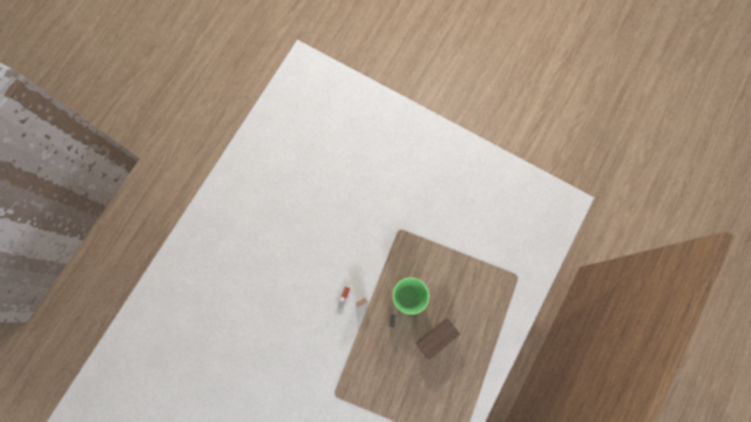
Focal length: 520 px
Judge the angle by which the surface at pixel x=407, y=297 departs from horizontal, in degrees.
0 deg
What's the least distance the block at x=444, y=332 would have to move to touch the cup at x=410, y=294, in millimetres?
52 millimetres
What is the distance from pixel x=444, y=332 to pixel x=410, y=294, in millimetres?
120 millimetres
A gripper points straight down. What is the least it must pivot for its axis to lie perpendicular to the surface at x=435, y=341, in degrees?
1 deg
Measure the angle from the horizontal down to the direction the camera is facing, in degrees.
78 deg
